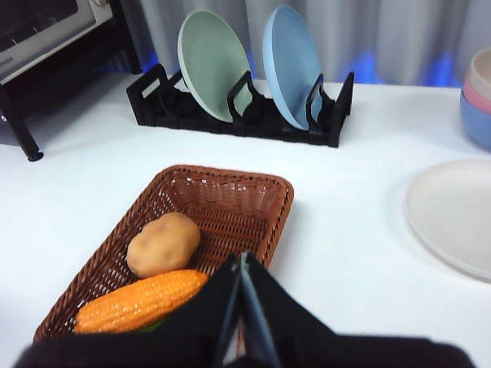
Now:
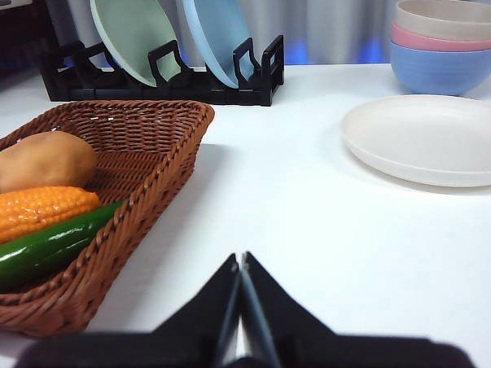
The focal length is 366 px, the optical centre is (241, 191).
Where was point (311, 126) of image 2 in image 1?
[376, 181]
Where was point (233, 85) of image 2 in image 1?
[303, 127]
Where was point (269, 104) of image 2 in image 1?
[337, 145]
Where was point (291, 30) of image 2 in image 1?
[361, 49]
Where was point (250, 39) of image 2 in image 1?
[321, 76]
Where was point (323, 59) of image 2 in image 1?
[391, 78]
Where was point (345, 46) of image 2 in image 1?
[416, 65]
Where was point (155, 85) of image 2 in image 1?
[231, 121]
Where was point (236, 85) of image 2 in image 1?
[306, 128]
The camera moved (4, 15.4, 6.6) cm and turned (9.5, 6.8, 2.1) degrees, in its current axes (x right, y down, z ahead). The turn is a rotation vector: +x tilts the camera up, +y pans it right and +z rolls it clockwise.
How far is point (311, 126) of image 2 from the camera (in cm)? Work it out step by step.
In image 1: (376, 181)
Lens distortion: small
With the camera's turn undone = (376, 181) rotated by (-9.5, -6.8, -2.1) degrees = (330, 237)
Parallax in y = 237 - 126 = 111 px
Pixels from centre = 237 - 191 = 46 px
Depth = (focal length * move down - pixels from centre * move ahead) / parallax = (366 * 15.4 - 46 * 6.6) / 111 = (5636.4 - 303.6) / 111 = 5332.8 / 111 = 48.0 cm
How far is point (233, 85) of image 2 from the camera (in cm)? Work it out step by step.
In image 1: (303, 127)
Lens distortion: small
With the camera's turn undone = (303, 127) rotated by (-9.5, -6.8, -2.1) degrees = (257, 187)
Parallax in y = 187 - 85 = 102 px
Pixels from centre = 187 - 191 = -4 px
Depth = (focal length * move down - pixels from centre * move ahead) / parallax = (366 * 15.4 - (-4) * 6.6) / 102 = (5636.4 - (-26.4)) / 102 = 5662.8 / 102 = 55.5 cm
